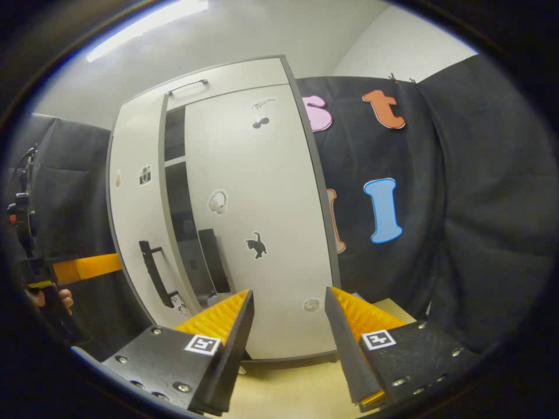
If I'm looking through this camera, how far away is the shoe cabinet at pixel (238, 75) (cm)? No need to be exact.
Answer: 35cm
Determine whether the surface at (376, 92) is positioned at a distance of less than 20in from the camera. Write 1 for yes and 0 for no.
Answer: 0
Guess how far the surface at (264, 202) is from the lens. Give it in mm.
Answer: 342mm
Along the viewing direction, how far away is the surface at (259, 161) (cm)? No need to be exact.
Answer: 34cm
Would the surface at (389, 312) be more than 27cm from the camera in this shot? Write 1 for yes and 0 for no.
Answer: 1
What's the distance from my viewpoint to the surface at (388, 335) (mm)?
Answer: 57mm
